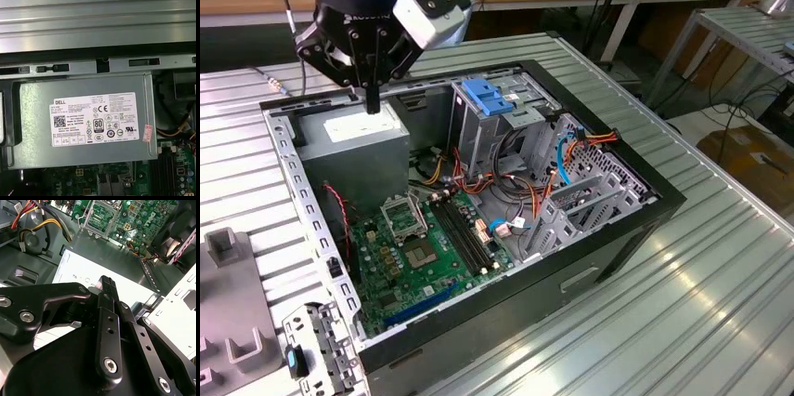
<question>The point at (59, 24) — depth (centimetres)? Leave out the unit.</question>
<answer>37.4</answer>
<question>Between the point at (138, 123) and the point at (181, 187), which is further from where the shot was taken?</question>
<answer>point at (181, 187)</answer>
<question>distance from camera to the point at (160, 133) (centimetres)? Leave out the unit.</question>
<answer>34.5</answer>
<question>how far is the point at (59, 24) from the point at (150, 15) in real life
Answer in centimetres. Leave out the unit.</question>
<answer>14.6</answer>
<question>Is it the point at (15, 142) or the point at (150, 15) that's farther from the camera?</question>
<answer>point at (150, 15)</answer>
<question>Give me the depth of the point at (118, 10). Answer in centimetres. Leave out the unit.</question>
<answer>37.9</answer>
<question>Based on this photo, what's the distance between the point at (15, 142) and the point at (118, 10) (centimetres)? Leave out the unit.</question>
<answer>26.9</answer>
